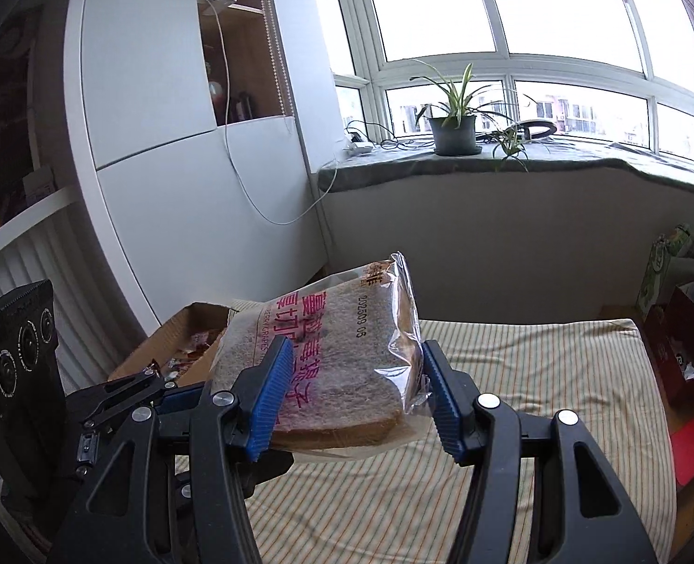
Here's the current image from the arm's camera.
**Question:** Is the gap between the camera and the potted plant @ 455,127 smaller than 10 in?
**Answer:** no

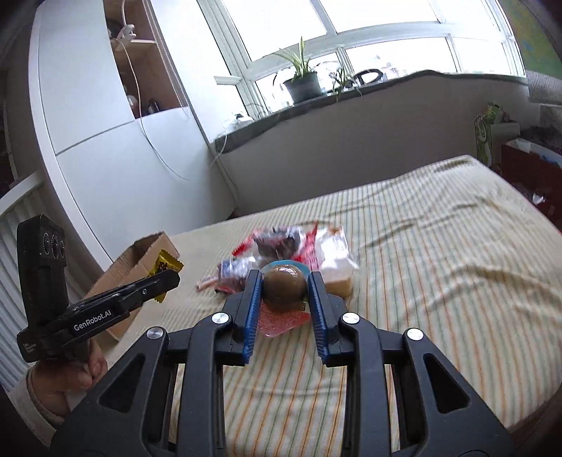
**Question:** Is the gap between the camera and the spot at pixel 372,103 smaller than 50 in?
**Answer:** yes

